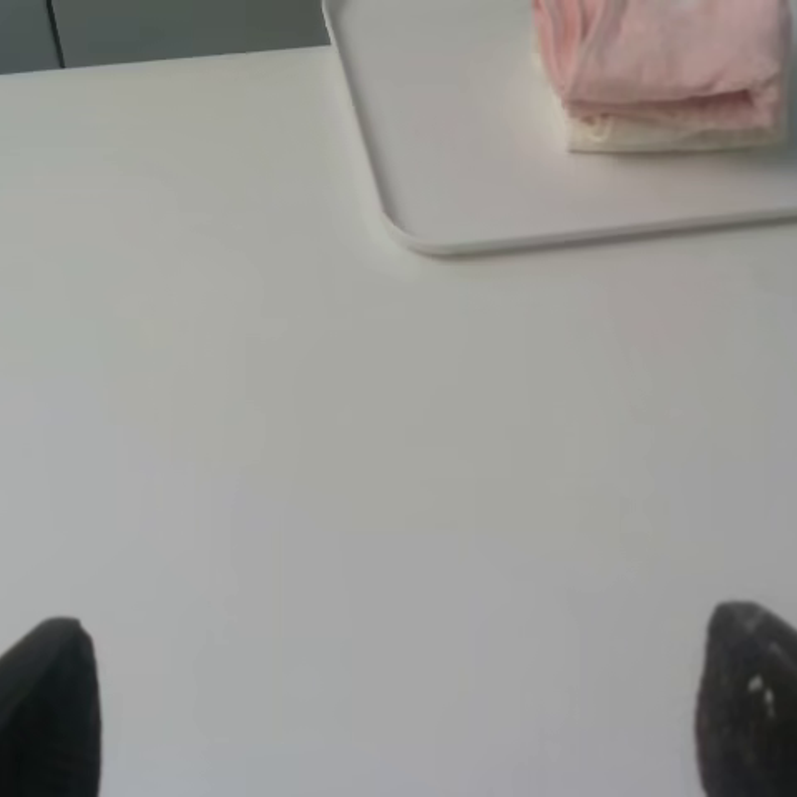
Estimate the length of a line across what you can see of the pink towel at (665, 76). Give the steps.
Real span ≈ 12.8 cm
Opposite edges: (547, 76), (786, 76)
Span in the image = 786 - 547 = 239 px
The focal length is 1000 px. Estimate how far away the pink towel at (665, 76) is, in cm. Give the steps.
Distance = focal length × real span / span in the image = 1000 × 12.8 / 239 = 53.6 cm
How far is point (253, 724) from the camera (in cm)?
38.4
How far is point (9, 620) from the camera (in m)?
0.406
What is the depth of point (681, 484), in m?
0.463
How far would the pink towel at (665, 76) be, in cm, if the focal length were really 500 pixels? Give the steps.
Distance = focal length × real span / span in the image = 500 × 12.8 / 239 = 26.8 cm
